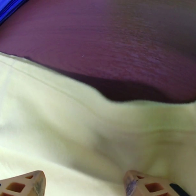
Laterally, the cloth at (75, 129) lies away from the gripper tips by 15mm to the left.
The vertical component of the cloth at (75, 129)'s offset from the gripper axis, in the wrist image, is 11mm up.
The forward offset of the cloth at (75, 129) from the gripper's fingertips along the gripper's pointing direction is 41mm.
